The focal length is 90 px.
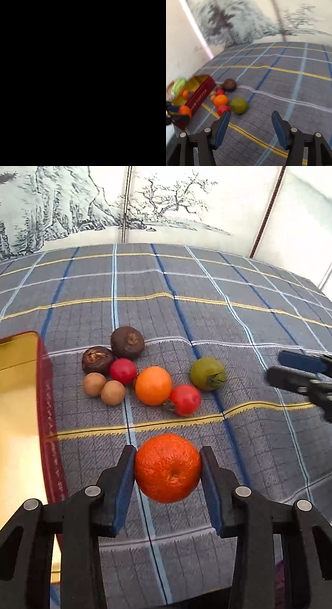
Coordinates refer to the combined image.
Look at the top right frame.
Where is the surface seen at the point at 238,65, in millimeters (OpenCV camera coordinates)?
(-50, -78, 400)

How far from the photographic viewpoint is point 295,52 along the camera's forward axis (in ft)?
1.126

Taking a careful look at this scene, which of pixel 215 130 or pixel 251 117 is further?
pixel 251 117

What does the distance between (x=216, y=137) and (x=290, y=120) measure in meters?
0.137

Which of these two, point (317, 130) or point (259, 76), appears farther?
point (259, 76)

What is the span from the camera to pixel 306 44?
1.246ft

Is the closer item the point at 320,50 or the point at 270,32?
the point at 320,50

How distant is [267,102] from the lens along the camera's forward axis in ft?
0.647

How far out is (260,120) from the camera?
0.167 m

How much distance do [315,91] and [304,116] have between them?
73mm

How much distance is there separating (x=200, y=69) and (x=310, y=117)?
741 mm

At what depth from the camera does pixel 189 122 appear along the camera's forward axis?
0.744ft

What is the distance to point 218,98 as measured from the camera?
21.8 cm

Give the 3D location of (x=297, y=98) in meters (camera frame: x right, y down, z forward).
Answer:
(0.109, 0.033, 0.175)

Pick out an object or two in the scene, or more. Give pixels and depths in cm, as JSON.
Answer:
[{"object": "green tomato", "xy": [239, 105], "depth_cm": 18.1}]

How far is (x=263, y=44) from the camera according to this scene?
54.2cm

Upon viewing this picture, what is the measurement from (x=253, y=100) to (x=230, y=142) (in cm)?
11.2

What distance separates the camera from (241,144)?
0.446ft
